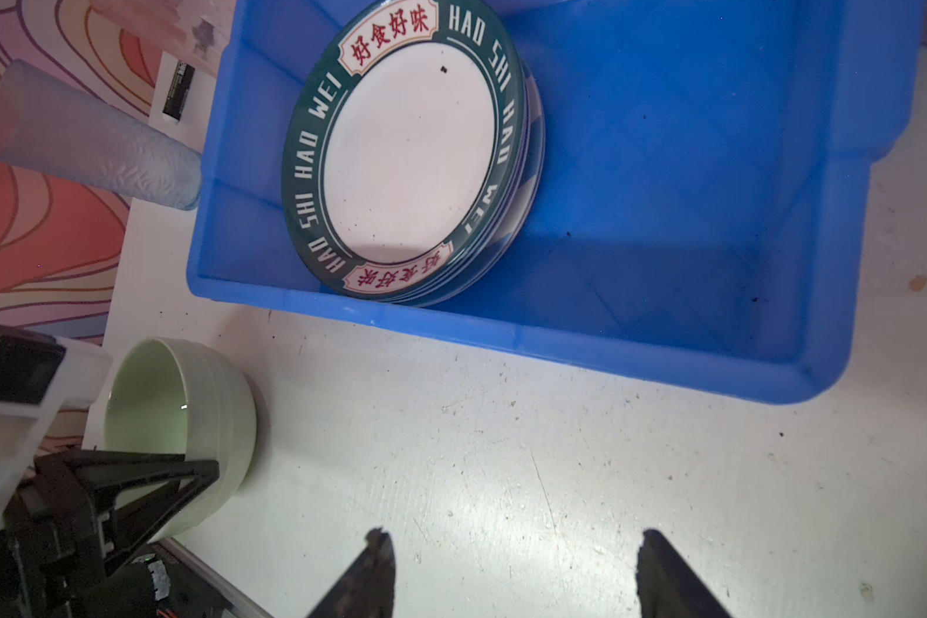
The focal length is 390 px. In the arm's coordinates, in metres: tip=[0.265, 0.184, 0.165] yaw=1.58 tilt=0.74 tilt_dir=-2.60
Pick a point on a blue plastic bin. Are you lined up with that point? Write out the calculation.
Blue plastic bin: at (724, 91)
Where the gripper would land, going straight down: (622, 457)
Error right in the picture ≈ 0.068 m
Error up in the picture ≈ 0.193 m
Picture right, in the arm's axes = (cos(yaw), sin(yaw)) = (cos(1.58), sin(1.58)) = (-0.009, 1.000)
Picture up, in the arm's axes = (-sin(yaw), cos(yaw)) = (-1.000, -0.009)
Move = error right × picture right + error up × picture up = 0.068 × (-0.009, 1.000) + 0.193 × (-1.000, -0.009) = (-0.194, 0.066) m
Goal = tip + move = (0.265, 0.184) + (-0.194, 0.066) = (0.071, 0.250) m
Distance to move = √((-0.194)² + 0.066²) = 0.205 m
Lined up (within 0.02 m)? 0.205 ≥ 0.02, so no
